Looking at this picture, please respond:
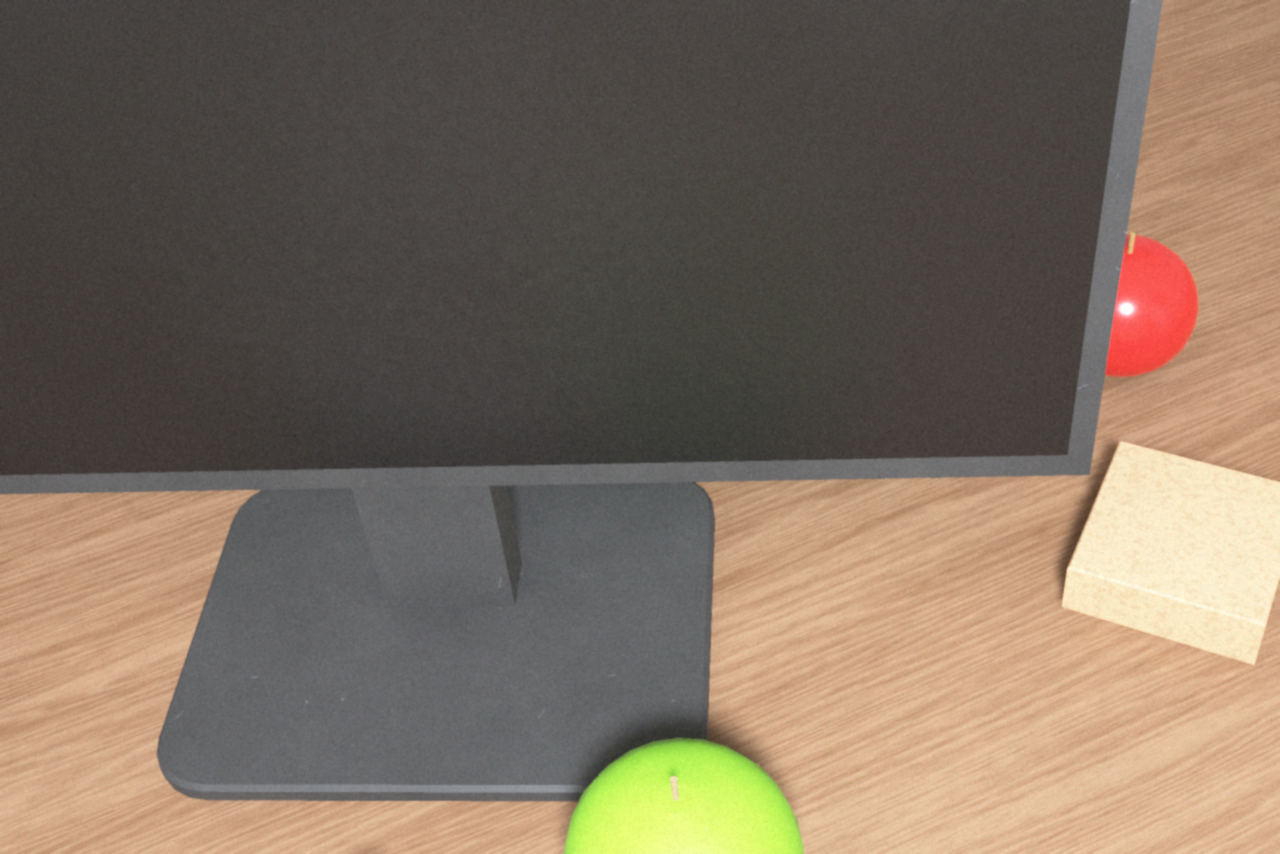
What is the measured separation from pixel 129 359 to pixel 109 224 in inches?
2.37

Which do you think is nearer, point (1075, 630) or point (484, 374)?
point (484, 374)

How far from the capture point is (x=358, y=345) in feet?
1.823

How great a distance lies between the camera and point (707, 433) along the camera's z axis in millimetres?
575

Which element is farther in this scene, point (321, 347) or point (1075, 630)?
point (1075, 630)

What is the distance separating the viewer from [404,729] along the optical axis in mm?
623

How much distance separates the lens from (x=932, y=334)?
1.760ft

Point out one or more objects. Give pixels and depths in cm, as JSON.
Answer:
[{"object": "box", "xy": [1180, 552], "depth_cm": 63.5}]

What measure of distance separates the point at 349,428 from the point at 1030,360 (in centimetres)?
24.7

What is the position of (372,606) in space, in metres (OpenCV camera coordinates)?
(-0.114, 0.076, 0.671)

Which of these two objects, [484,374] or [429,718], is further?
[429,718]

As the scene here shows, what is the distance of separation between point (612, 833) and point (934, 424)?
0.183 metres

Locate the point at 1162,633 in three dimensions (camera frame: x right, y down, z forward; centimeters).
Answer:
(21.0, 8.3, 63.4)

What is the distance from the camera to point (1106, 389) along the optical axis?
2.441 ft

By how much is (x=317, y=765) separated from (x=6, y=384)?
185 millimetres

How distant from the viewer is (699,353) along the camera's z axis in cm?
54.9

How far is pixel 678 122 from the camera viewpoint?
485mm

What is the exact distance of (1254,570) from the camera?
62.5 centimetres
